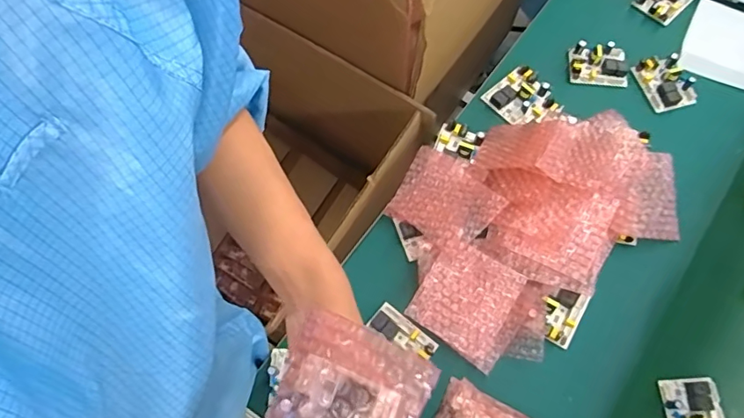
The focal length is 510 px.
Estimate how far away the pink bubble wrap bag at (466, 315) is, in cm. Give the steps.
Endpoints: (418, 285), (509, 338)
True size: about 12.3 cm
Apparent size = sqrt((509 - 418)^2 + (338 - 285)^2) = 105 px
Distance = focal length * true size / apparent size = 510 * 12.3 / 105 = 59.7 cm
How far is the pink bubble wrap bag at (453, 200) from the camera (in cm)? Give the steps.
Endpoints: (416, 153), (501, 211)
True size: about 13.0 cm
Apparent size = sqrt((501 - 416)^2 + (211 - 153)^2) = 103 px
Distance = focal length * true size / apparent size = 510 * 13.0 / 103 = 64.4 cm
